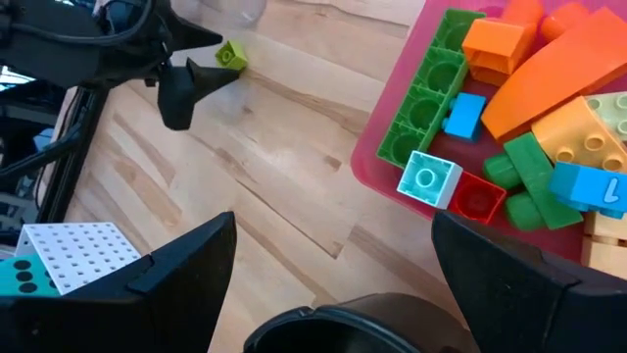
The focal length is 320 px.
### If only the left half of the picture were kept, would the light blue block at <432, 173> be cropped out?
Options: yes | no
yes

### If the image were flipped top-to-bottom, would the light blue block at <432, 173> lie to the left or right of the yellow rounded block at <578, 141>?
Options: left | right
left

